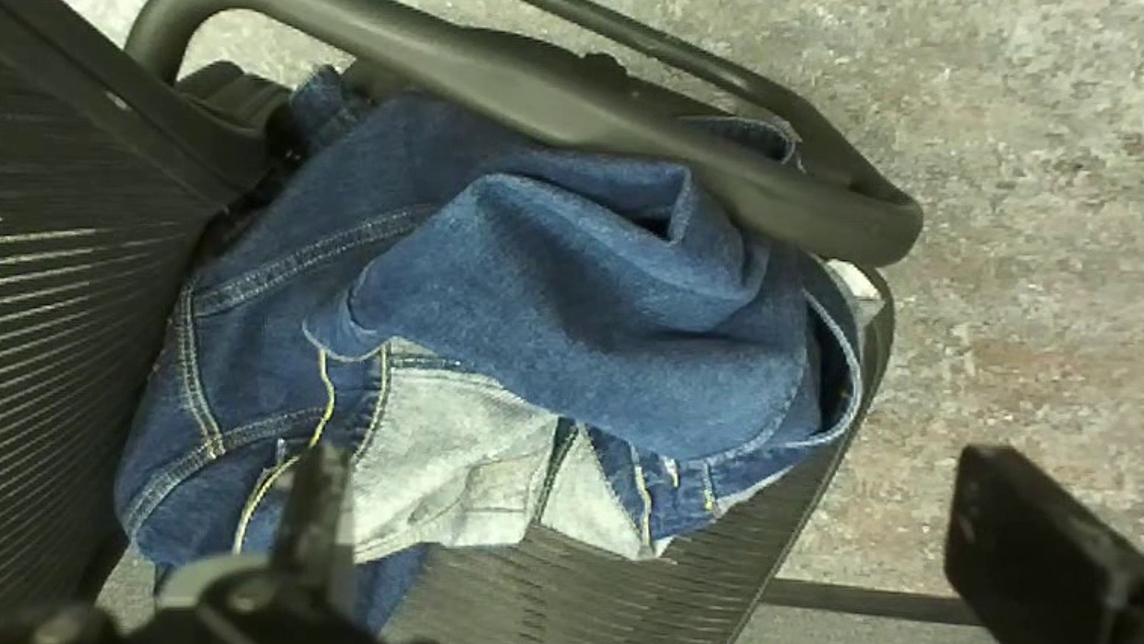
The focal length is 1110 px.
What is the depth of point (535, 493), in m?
0.705
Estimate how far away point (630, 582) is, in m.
0.859
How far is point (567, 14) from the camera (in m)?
1.073
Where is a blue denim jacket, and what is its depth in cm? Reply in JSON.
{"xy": [491, 304], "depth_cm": 45.4}
